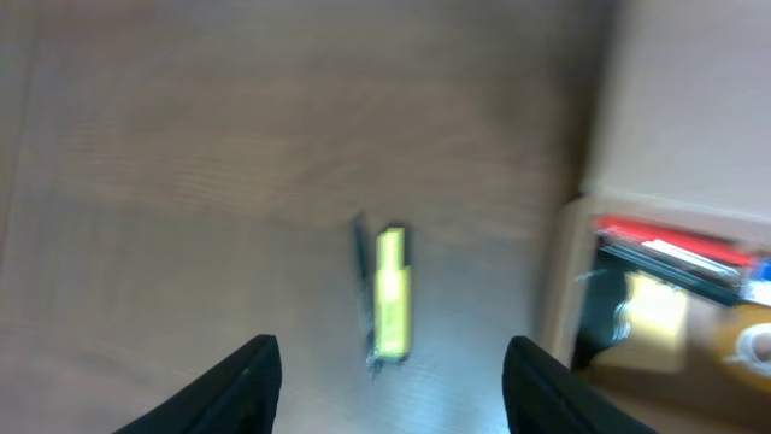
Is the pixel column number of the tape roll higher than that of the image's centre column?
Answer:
yes
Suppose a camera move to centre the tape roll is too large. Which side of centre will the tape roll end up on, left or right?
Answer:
left
